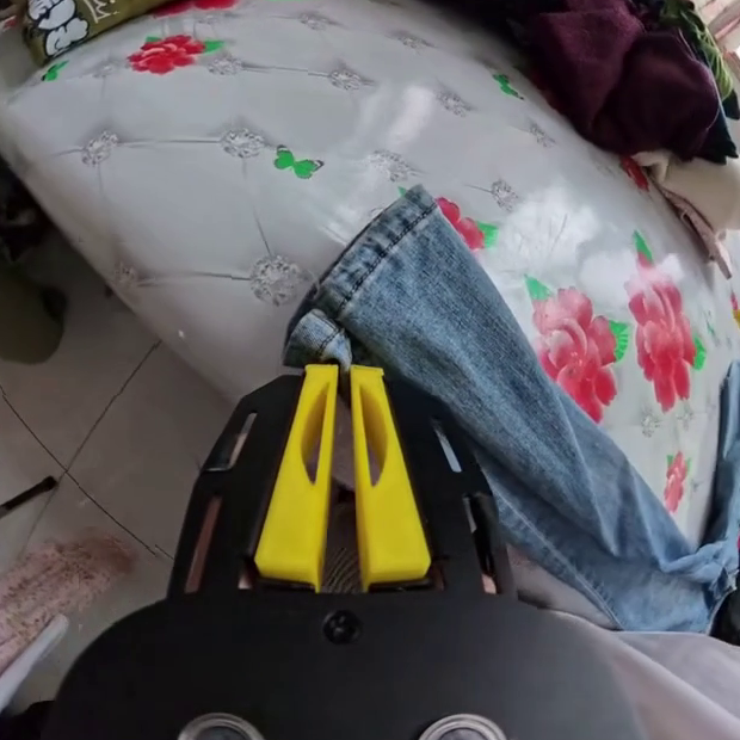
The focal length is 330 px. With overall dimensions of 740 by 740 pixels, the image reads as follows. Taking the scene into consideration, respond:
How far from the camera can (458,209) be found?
25.1 centimetres

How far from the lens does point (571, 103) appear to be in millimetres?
315

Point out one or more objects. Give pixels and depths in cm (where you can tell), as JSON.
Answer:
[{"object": "white flowered bed", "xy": [250, 130], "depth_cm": 20.4}, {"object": "blue jeans", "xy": [513, 405]}]

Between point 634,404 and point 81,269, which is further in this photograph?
point 81,269

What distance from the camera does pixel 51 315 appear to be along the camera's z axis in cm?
70.6

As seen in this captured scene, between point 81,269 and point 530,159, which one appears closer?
point 530,159

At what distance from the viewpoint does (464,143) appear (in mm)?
266

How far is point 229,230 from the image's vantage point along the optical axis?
191mm

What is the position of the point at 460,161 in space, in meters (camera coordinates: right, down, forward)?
(0.083, -0.185, 0.260)

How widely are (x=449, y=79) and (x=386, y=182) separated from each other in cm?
19.4

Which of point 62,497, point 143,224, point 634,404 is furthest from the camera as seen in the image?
point 62,497

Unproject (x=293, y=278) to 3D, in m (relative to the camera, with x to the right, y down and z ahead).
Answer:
(-0.047, -0.057, 0.199)

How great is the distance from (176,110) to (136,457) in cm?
93.3

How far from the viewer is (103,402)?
2.604 feet

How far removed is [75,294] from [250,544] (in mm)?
1197

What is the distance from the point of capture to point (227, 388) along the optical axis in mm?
211

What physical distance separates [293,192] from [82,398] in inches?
39.61

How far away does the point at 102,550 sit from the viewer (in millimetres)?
684
